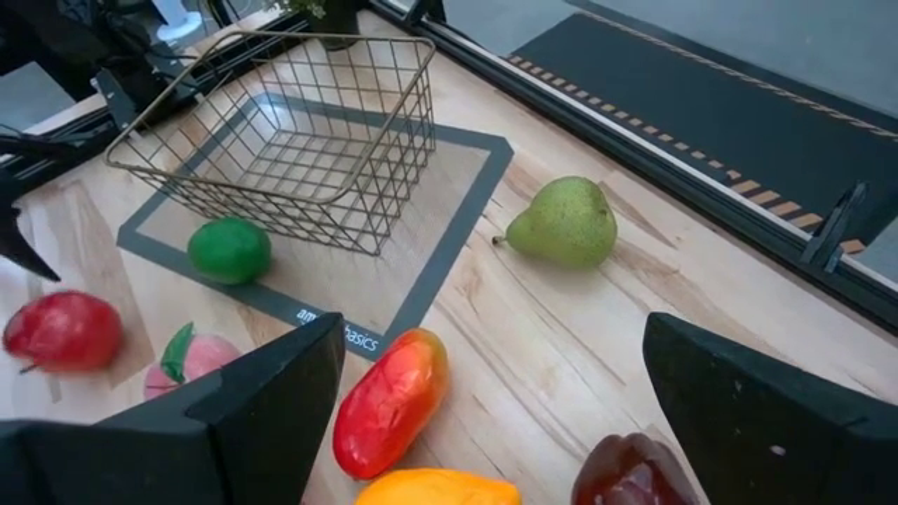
the red fruit located at [63, 330] distance along gripper axis (meters) ... 0.242
gripper-frame in-plane TCP move to the green leaf (meters; use signs: + is right and up) ... -0.224, -0.134
forward end effector travel left to the matte green pear (meters) ... 0.263
the red fruit located at [63, 330] left or right of hand ... left
the matte green pear left or right of hand ... right
the green leaf depth from viewpoint (meters) ... 0.348
